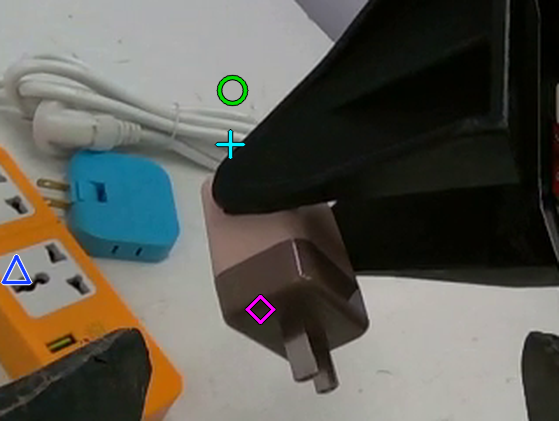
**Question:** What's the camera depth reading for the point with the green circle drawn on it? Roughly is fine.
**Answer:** I'd say 54 cm.

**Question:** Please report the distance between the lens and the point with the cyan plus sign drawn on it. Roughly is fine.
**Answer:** Approximately 45 cm.

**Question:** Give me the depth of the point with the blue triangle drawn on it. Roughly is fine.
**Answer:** Around 31 cm.

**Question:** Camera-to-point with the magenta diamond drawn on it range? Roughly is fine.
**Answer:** Depth: 17 cm.

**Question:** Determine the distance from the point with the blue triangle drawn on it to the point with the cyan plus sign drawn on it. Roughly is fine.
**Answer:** It's about 17 cm.

